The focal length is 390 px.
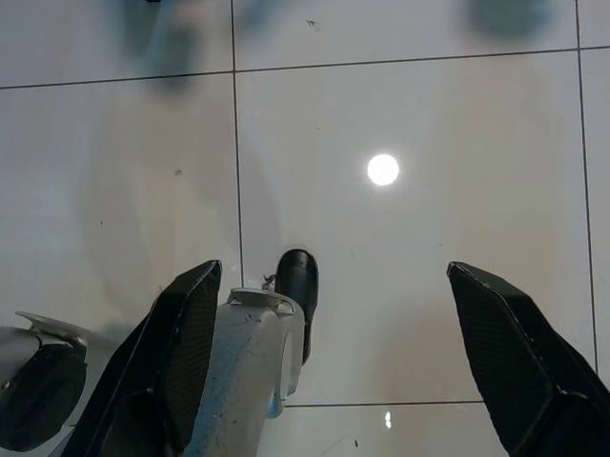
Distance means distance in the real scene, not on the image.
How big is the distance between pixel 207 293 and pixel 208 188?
0.55 m

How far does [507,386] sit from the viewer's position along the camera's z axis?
0.267ft

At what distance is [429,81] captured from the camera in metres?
0.61

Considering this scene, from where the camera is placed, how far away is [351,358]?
0.62 m

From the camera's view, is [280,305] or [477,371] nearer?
[477,371]

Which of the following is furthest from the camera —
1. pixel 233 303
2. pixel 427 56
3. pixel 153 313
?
pixel 427 56

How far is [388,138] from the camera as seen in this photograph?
609 millimetres

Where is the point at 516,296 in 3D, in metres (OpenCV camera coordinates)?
(0.047, 0.016, 0.084)

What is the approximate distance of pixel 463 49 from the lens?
605 millimetres

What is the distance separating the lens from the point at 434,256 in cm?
60.2

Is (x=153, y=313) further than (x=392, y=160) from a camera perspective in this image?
No

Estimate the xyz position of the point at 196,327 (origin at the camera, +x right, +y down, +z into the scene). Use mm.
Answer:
(-25, 24, 87)

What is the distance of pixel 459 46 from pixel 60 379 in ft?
2.23

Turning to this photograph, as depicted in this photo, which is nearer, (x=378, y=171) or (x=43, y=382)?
(x=43, y=382)

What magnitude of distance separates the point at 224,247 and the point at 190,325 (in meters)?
0.55

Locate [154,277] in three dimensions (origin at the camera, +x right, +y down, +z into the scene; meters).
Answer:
(-0.247, 0.088, 0.625)

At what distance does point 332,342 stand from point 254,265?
0.587 feet

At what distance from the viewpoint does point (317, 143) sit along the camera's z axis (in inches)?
24.11

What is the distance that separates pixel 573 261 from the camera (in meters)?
0.60

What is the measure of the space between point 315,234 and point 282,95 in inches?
9.12

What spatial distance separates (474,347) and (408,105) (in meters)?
0.57

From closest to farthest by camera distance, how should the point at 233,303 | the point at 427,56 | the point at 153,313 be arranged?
the point at 153,313
the point at 233,303
the point at 427,56

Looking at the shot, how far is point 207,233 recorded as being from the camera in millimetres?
627
